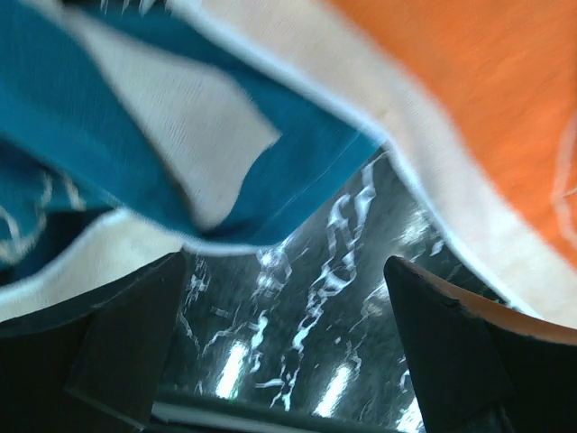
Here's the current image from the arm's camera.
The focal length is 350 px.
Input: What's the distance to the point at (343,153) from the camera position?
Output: That's 22 centimeters.
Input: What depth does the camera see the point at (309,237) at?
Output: Depth: 25 centimeters.
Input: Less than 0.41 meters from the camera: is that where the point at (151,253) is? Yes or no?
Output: Yes.
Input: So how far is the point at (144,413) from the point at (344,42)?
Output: Around 19 centimeters, point to point.
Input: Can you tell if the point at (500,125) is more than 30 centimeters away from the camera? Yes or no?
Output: No.
